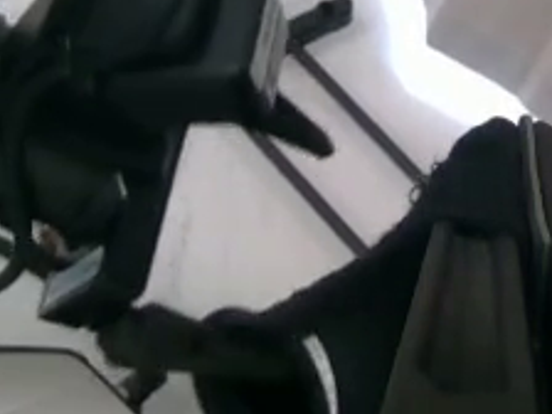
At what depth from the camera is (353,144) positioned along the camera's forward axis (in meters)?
1.159

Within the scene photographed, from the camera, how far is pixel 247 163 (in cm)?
113.1

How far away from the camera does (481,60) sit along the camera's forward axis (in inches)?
48.10

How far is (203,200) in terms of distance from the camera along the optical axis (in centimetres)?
109.7

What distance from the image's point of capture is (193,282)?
3.419ft

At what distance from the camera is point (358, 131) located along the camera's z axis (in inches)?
46.07

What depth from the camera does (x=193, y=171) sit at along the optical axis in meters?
1.113

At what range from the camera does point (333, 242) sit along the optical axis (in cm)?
108.5

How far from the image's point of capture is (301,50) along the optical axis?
121.6 cm
